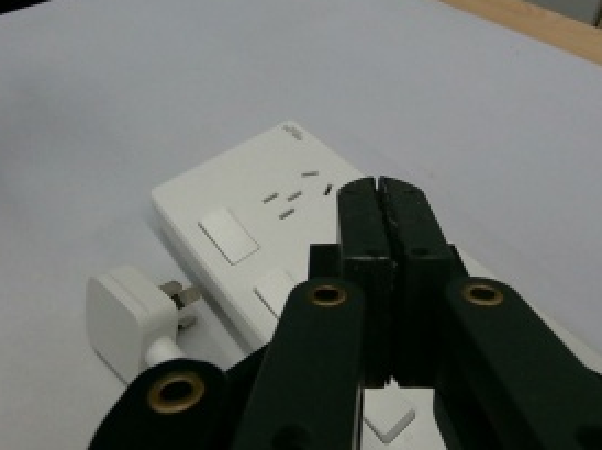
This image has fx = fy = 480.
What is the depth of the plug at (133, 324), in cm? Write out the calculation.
Actual size ≈ 3.7 cm
Opposite edges: (117, 374), (148, 280)
Apparent size = √((148 − 117)² + (374 − 280)²) = 99 px
Depth = focal length × actual size / apparent size = 480 × 3.7 / 99 = 17.9 cm
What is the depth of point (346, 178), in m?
0.227
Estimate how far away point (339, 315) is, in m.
0.067
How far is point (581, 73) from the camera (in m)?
0.329
